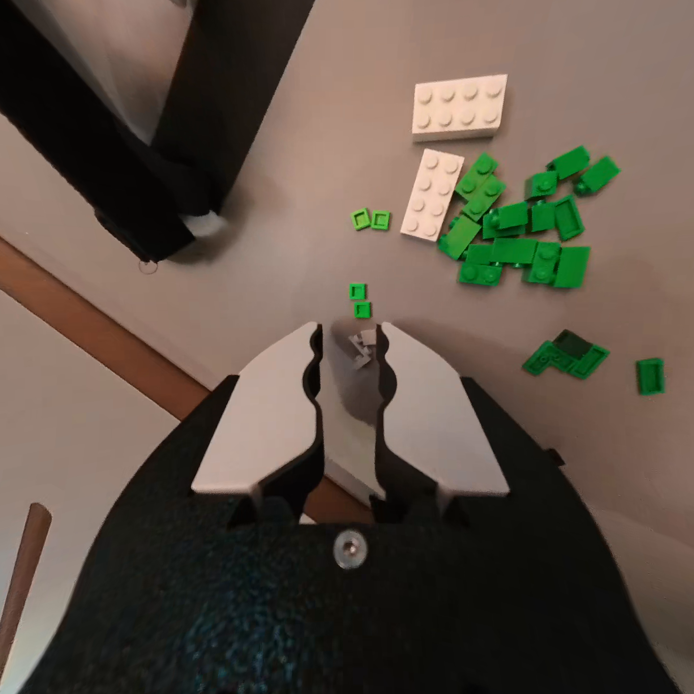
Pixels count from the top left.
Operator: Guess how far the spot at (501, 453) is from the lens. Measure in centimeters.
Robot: It's roughly 7.0 centimeters from the lens.
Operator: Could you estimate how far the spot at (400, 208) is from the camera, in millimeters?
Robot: Its depth is about 133 millimeters.
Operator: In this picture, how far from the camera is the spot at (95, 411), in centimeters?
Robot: About 17.4 centimeters.
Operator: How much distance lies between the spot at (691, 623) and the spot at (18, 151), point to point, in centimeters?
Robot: 46.0 centimeters
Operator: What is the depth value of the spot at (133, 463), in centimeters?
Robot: 18.0 centimeters from the camera.
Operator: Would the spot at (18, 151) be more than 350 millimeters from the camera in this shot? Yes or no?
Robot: no
